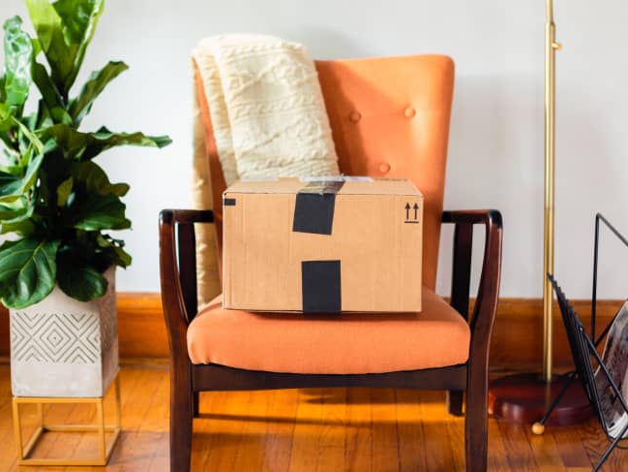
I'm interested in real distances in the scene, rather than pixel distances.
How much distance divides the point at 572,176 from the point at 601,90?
0.25 meters

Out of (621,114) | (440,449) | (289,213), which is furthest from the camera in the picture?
(621,114)

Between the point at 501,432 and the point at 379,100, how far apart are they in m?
0.88

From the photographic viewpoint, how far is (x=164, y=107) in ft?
7.45

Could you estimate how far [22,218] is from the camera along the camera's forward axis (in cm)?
162

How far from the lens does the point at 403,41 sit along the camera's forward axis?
219 cm

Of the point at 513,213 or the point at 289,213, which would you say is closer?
the point at 289,213

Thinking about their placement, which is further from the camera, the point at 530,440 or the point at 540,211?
the point at 540,211

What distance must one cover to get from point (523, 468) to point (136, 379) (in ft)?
3.66

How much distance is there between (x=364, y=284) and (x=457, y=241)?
503 millimetres

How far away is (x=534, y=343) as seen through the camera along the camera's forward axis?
2.30 meters

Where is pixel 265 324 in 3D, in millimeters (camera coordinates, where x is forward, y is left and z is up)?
(1493, 92, -167)

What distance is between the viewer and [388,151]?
198cm

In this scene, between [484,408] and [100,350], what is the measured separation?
2.73 ft

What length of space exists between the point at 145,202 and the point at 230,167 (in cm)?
53

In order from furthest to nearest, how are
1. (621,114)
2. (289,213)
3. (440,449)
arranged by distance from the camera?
(621,114), (440,449), (289,213)

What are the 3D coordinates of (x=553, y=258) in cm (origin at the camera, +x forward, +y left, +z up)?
(204, -62, -6)

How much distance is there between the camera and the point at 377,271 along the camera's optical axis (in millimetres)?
1474

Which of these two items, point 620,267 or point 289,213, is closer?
point 289,213

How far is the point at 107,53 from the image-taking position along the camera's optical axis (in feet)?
7.38

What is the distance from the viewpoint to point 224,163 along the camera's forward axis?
190cm

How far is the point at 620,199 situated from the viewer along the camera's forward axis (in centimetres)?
224

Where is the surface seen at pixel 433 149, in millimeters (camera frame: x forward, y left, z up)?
(1941, -294, 213)
